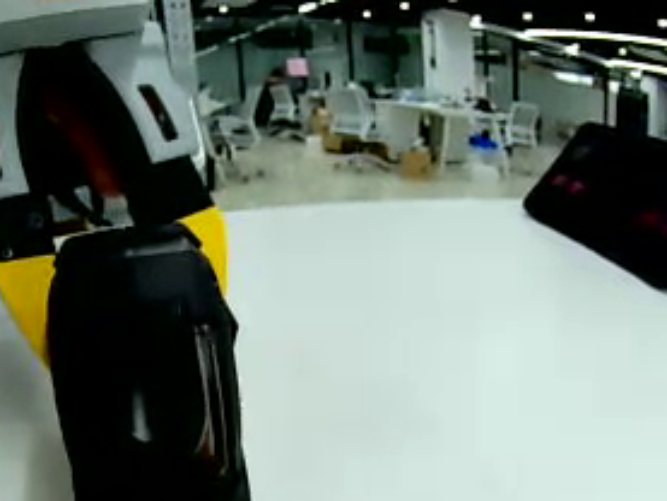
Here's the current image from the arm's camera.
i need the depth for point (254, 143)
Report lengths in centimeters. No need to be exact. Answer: 461 cm.
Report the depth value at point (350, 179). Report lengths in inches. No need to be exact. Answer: 157 in.
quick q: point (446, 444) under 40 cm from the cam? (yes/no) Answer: Yes.
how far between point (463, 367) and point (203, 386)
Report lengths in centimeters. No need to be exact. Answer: 17 cm.
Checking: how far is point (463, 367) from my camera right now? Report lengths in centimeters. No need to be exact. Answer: 24 cm.
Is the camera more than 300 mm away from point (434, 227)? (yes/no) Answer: Yes.
